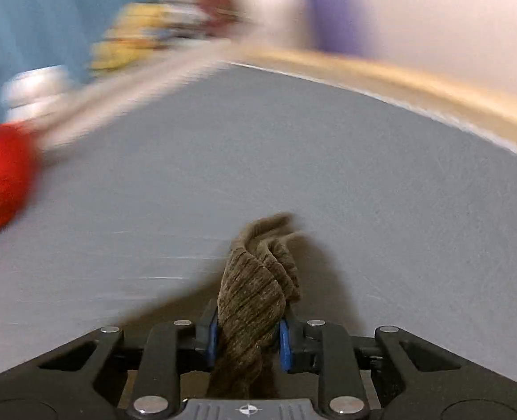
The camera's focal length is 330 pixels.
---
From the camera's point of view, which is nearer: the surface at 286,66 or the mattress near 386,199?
the mattress near 386,199
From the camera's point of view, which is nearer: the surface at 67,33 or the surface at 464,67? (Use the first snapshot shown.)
the surface at 464,67
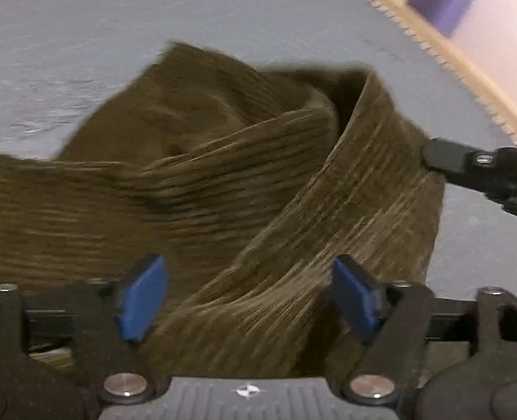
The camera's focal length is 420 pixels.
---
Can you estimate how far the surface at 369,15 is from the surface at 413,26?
0.6ft
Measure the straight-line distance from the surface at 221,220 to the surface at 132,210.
0.2ft
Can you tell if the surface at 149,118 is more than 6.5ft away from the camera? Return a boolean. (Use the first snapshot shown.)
false
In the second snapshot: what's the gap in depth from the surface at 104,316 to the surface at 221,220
0.6ft
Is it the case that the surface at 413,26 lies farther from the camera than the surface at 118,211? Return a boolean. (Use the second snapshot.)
true
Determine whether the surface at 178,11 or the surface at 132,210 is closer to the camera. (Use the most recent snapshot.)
the surface at 132,210
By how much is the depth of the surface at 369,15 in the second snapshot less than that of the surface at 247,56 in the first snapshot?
1.2ft
